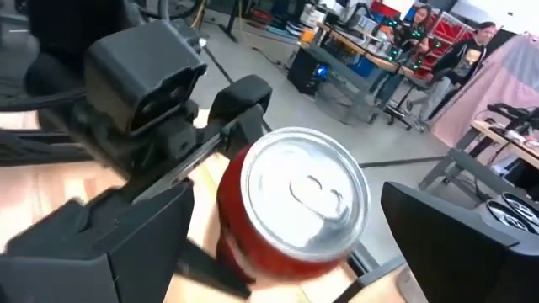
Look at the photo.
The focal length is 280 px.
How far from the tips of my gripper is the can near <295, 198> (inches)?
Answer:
0.4 in away.
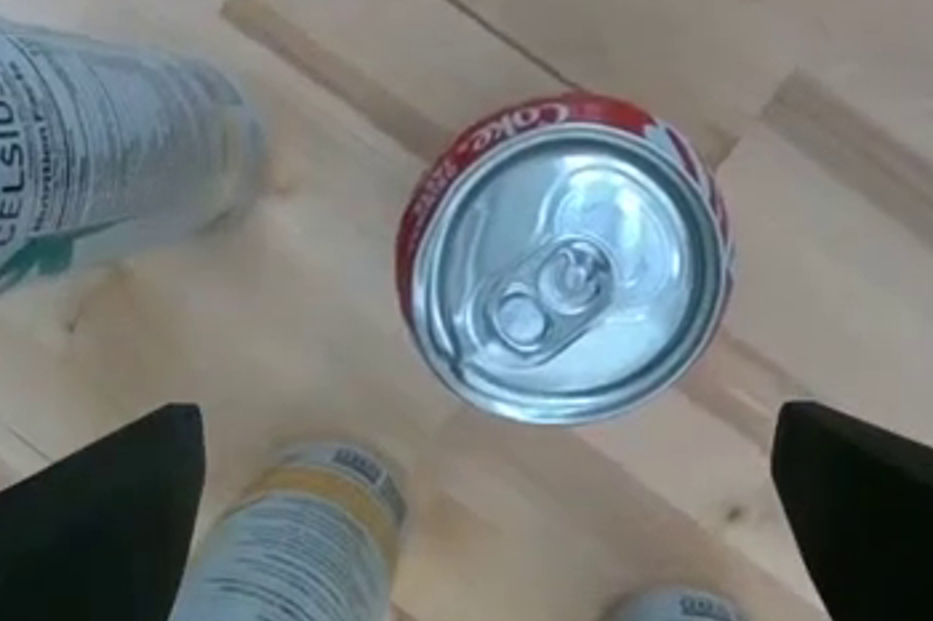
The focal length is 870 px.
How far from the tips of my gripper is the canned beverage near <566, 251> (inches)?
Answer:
2.0 in away.
